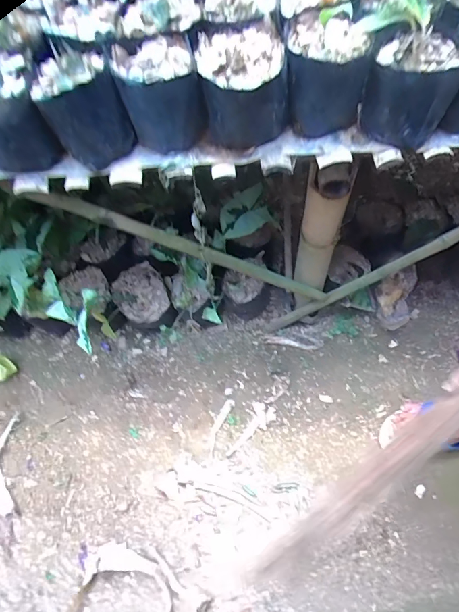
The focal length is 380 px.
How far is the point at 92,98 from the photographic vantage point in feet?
1.34

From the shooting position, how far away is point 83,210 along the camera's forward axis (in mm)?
564

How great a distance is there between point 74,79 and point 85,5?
13.7 centimetres

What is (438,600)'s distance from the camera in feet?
2.28

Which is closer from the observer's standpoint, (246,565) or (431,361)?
(246,565)

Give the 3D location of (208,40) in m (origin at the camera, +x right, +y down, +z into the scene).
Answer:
(-0.023, -0.286, 0.409)

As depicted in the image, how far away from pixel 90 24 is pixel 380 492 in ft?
2.13

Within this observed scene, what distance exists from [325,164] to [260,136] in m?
0.08

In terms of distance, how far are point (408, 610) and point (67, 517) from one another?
67.4cm

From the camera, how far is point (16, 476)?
0.82m

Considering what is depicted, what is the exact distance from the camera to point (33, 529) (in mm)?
775

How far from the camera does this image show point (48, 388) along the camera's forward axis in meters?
0.92

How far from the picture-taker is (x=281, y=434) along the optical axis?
83.3cm

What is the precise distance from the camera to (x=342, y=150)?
17.79 inches

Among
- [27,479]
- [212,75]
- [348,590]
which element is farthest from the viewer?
[27,479]

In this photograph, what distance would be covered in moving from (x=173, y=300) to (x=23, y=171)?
441 mm

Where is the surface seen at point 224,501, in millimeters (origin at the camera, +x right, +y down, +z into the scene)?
(-10, 400, 777)

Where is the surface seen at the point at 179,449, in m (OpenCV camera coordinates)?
(-0.109, 0.315, 0.833)

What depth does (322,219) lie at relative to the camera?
1.970ft

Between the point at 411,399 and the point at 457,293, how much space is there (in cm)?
31.2

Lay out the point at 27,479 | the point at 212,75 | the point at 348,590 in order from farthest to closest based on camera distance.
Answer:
the point at 27,479 → the point at 348,590 → the point at 212,75

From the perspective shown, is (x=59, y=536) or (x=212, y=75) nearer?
(x=212, y=75)

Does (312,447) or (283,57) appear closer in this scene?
(283,57)
